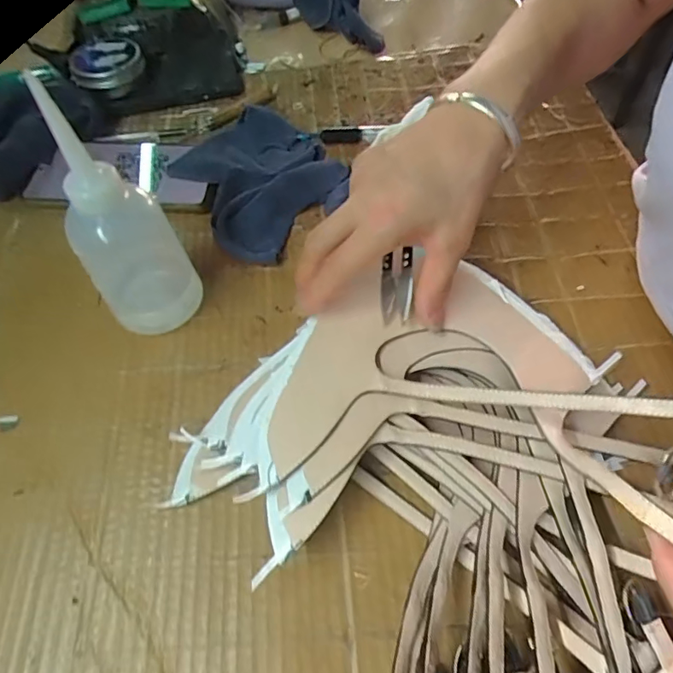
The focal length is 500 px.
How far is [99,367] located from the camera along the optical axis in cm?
35.6

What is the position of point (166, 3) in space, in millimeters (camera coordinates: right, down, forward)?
(-172, -336, 508)

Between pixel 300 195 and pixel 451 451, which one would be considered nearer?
pixel 451 451

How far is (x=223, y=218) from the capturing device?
39.2 cm

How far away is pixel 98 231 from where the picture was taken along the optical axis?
0.962ft

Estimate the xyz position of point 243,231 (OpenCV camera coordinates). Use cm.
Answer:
(-7.2, -8.2, 39.3)

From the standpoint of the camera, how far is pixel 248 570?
0.280 meters

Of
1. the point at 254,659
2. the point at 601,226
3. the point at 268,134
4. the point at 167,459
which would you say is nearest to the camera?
the point at 254,659

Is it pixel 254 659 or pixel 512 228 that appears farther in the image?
pixel 512 228

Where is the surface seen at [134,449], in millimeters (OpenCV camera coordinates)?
(-128, 72, 319)

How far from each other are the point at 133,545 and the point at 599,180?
44.3cm

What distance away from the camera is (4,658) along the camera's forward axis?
0.855 ft

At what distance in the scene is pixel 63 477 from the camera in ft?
1.021

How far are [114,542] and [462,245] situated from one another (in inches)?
10.44

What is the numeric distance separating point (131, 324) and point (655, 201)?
33.7 centimetres

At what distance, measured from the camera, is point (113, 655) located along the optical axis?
262 mm

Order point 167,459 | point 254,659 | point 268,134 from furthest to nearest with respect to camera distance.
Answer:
point 268,134 > point 167,459 > point 254,659

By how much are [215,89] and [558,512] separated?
465 millimetres

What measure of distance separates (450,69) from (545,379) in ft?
1.182

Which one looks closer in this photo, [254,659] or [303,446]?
[254,659]

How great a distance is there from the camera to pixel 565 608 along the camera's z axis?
264 millimetres

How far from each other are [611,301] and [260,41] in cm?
48.0

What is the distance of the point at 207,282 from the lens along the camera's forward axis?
1.255ft
